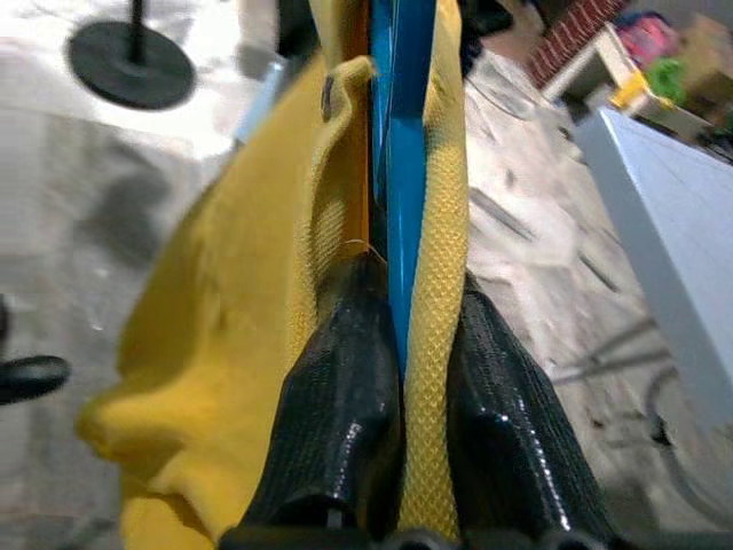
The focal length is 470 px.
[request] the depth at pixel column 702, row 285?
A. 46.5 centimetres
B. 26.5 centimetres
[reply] A
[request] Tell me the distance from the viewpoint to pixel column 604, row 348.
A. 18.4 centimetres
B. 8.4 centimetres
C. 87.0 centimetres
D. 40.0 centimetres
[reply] C
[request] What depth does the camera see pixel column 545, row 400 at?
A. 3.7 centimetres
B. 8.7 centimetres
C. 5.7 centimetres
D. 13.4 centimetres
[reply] C
